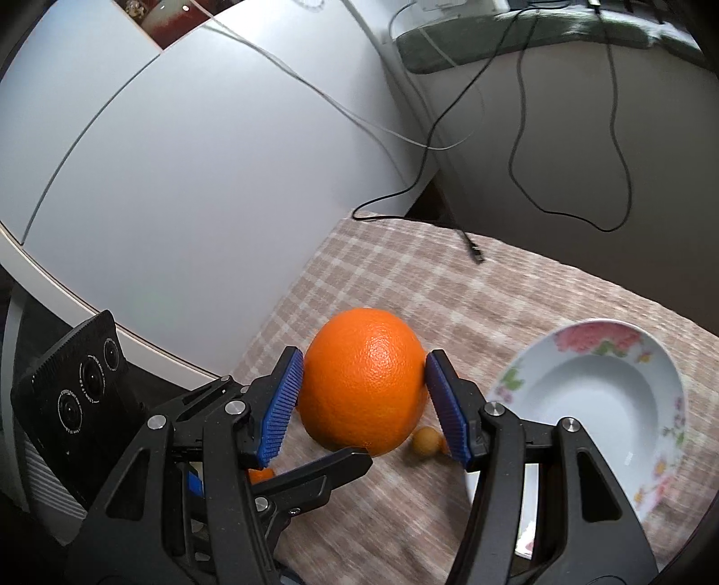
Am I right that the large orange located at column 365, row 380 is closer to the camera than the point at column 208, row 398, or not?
yep

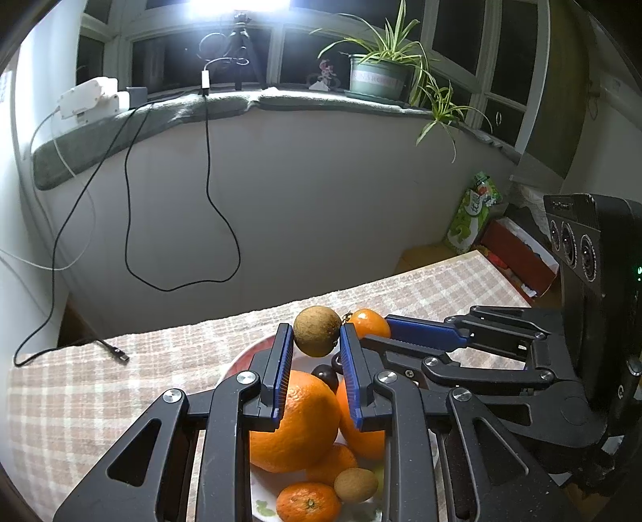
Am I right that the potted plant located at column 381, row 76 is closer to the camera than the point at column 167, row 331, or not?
nope

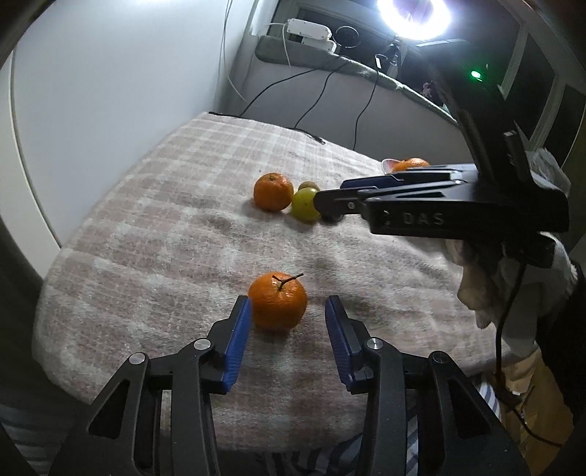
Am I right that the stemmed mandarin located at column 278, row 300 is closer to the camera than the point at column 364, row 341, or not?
nope

